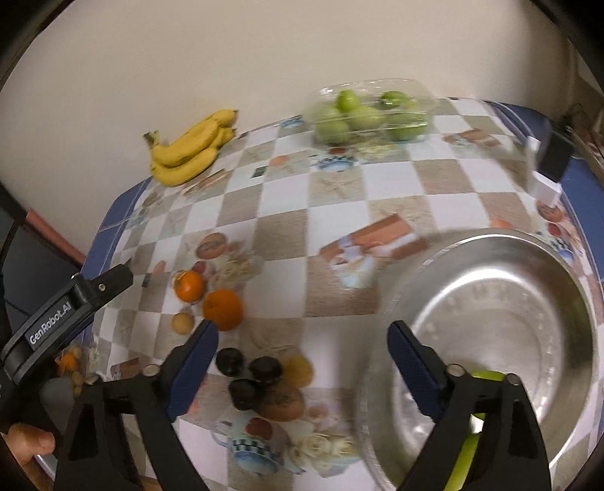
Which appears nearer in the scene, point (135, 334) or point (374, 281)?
point (374, 281)

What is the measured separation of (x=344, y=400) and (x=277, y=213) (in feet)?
0.691

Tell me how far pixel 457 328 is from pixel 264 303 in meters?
0.178

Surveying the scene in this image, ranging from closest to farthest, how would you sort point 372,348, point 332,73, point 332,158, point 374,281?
point 372,348, point 374,281, point 332,158, point 332,73

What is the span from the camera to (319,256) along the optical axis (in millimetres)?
226

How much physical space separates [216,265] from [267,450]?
0.690ft

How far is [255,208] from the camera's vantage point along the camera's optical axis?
0.947 feet

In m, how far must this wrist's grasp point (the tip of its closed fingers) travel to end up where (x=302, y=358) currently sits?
0.073

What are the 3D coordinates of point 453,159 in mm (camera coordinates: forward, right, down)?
(229, 195, -129)

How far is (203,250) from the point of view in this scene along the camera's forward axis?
287mm

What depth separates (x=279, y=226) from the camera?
0.856ft

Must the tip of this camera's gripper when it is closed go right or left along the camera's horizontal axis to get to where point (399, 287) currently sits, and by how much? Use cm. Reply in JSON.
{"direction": "right", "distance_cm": 7.0}

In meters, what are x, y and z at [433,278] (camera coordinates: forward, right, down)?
(0.161, 0.104, 0.014)

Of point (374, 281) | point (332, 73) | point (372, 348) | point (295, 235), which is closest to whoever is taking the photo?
point (372, 348)

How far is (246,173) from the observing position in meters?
0.336

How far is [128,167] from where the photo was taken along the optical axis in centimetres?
49.5

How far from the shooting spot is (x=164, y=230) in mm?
347

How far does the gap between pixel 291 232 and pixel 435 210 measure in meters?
0.158

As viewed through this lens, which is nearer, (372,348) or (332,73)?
(372,348)

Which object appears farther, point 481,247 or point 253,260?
point 253,260

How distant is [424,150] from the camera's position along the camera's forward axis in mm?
250

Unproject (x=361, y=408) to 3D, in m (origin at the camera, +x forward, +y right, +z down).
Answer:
(0.124, 0.039, 0.096)

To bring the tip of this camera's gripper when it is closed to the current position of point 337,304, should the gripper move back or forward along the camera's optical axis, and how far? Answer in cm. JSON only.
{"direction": "forward", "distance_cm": 6.8}

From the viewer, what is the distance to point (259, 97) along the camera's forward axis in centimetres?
36.2

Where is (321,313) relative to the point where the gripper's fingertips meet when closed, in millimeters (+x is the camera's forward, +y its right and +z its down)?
(70, 17, 11)

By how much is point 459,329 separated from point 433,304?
0.032 meters

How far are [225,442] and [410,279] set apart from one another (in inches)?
8.63
